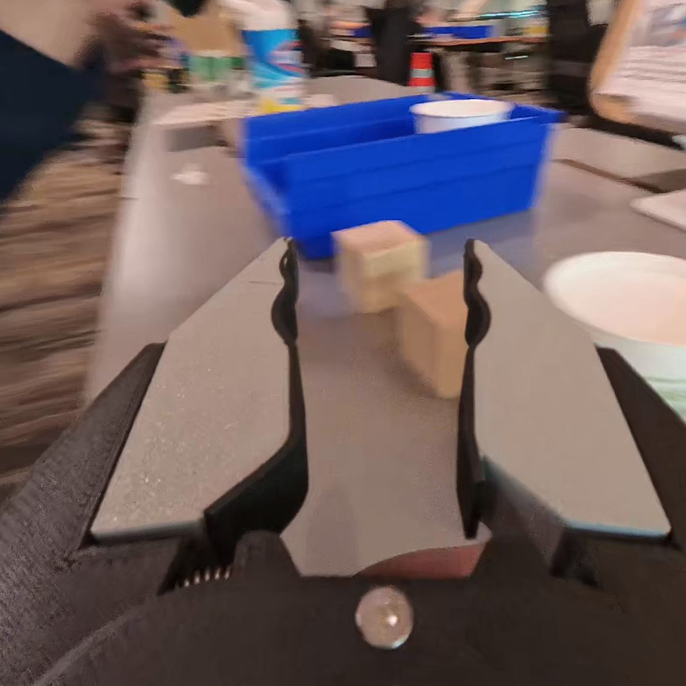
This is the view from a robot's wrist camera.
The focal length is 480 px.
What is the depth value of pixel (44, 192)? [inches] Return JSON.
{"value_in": 138}

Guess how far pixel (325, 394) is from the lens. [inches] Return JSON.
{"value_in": 12}

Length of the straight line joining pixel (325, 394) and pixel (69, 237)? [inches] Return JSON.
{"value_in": 115}

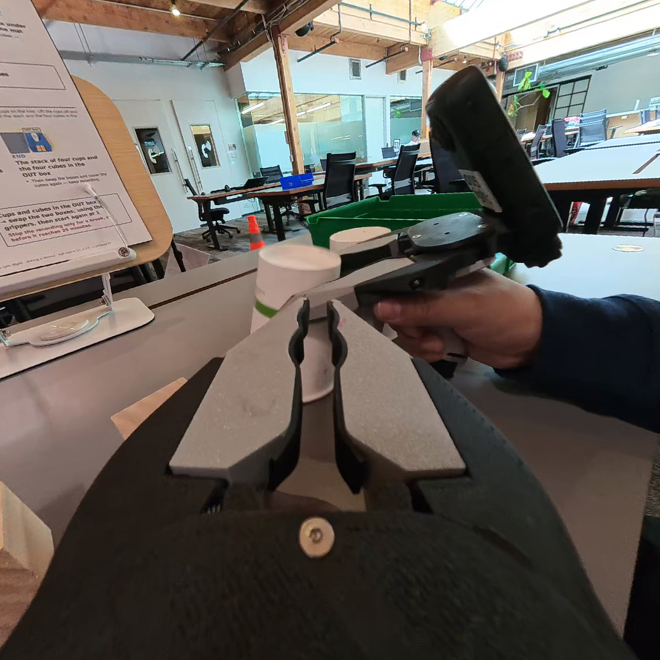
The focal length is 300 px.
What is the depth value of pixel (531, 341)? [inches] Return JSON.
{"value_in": 8}

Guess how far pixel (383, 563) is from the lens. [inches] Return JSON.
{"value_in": 2}

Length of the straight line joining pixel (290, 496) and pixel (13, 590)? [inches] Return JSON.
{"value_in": 5}

